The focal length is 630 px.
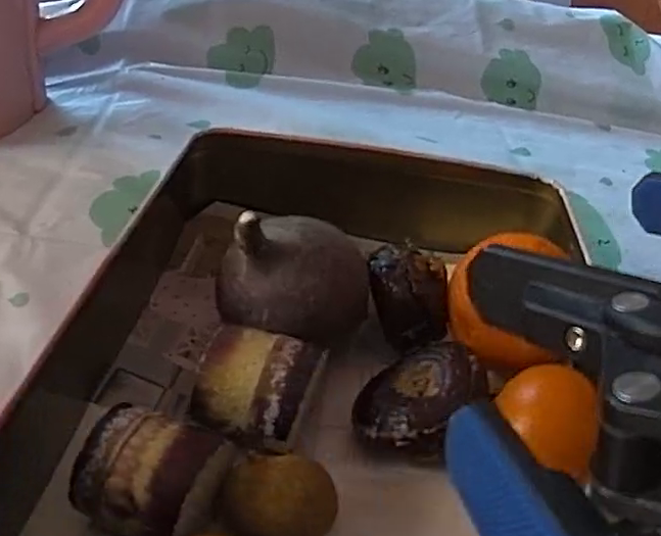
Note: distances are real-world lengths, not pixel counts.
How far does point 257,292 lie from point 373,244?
0.298 ft

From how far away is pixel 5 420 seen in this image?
11.9 centimetres

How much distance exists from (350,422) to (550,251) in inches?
3.27

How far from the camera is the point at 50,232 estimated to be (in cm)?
24.5

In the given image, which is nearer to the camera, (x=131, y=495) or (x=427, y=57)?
(x=131, y=495)

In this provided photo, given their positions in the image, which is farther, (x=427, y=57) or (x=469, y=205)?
(x=427, y=57)

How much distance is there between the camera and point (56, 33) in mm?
326

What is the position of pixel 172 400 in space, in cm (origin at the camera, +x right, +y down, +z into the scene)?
(-4.7, 4.1, 18.4)

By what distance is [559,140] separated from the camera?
376 mm

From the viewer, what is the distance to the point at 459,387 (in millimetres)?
173

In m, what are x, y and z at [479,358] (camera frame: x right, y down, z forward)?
(0.048, 0.029, 0.193)

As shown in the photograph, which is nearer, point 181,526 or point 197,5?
point 181,526

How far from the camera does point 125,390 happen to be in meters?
0.184

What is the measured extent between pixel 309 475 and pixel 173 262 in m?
0.117

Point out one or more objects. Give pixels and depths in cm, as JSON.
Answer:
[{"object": "stemmed brown root", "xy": [293, 278], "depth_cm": 17.9}, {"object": "tin", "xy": [370, 176], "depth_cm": 24.3}]

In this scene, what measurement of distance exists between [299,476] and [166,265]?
116 mm

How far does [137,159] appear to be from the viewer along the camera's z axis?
301mm

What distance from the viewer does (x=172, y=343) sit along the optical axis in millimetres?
203
